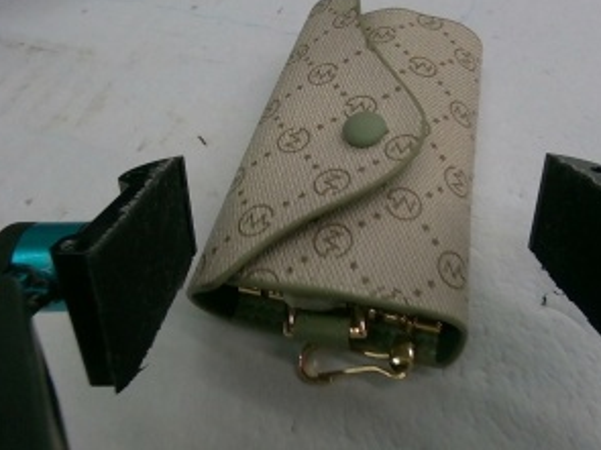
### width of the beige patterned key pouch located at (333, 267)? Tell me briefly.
Something like 57 millimeters.

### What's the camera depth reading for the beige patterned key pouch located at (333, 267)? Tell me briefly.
Maybe 91 millimeters.

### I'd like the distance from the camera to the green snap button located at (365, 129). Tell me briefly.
102 millimeters or so.

